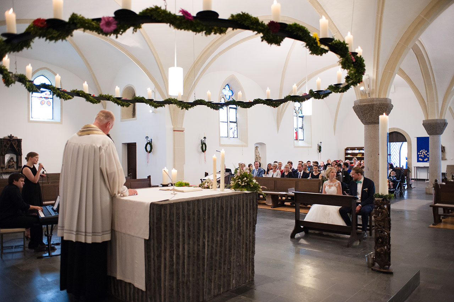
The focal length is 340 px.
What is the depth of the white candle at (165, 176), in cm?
405.5
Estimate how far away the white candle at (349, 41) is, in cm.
379.1
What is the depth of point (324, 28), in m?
3.293
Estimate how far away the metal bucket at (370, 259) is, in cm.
446.5
